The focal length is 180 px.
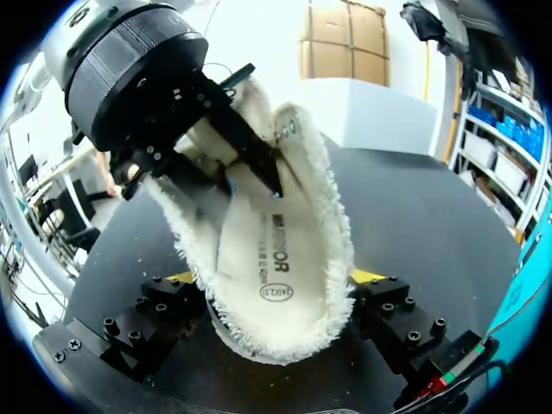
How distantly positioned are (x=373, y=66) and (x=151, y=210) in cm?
172.1

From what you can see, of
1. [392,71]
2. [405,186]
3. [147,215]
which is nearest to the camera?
[147,215]

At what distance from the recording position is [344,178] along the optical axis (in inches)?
9.01

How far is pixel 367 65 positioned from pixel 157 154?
1667 mm

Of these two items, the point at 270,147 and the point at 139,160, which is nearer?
the point at 139,160

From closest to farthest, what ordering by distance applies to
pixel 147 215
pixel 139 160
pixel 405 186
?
pixel 139 160, pixel 147 215, pixel 405 186

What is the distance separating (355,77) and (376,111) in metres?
1.23

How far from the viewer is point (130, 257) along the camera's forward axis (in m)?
0.12

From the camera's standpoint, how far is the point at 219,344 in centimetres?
7.9

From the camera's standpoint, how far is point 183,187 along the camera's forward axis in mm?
117

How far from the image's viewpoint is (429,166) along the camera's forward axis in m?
0.29

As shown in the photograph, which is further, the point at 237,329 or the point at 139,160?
the point at 139,160

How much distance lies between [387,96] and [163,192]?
0.40m

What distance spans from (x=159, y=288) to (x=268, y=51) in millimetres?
1560

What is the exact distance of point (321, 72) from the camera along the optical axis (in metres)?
1.08

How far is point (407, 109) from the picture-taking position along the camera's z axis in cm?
28.5

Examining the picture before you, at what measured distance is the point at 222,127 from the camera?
0.11 m

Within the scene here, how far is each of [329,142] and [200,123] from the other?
0.986 ft

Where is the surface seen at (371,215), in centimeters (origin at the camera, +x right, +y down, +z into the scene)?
(9.6, 1.1, 16.9)

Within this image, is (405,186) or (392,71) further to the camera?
(392,71)

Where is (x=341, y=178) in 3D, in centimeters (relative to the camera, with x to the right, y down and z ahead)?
(8.4, -3.4, 22.9)

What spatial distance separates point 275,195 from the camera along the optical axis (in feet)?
0.46

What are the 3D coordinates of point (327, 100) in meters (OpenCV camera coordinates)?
(0.114, -0.236, 0.355)
